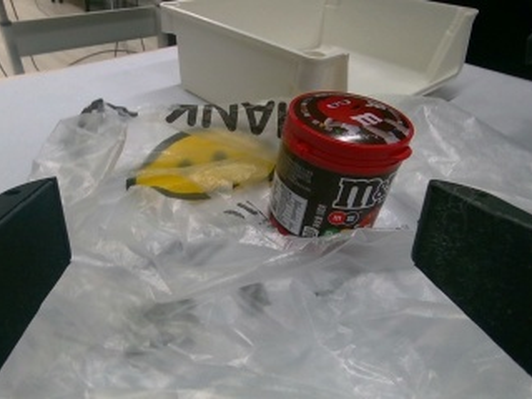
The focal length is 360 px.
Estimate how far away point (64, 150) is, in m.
0.190
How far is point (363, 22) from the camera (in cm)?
48.9
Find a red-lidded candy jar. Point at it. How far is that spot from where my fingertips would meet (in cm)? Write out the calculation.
Where the fingertips would meet: at (248, 206), depth ≈ 11.2 cm
Red-lidded candy jar: at (336, 163), depth ≈ 17.4 cm
Ahead = object depth − fingertip depth = 17.4 − 11.2 = 6.2 cm
Right of the fingertips ≈ 4.8 cm
Down from the fingertips ≈ -1.9 cm
Total distance = √(ahead² + right² + down²) = √(6.2² + 4.8² + (-1.9)²) = 8.1 cm
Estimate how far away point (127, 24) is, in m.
1.536
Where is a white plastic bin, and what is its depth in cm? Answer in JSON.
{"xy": [330, 42], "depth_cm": 52.3}
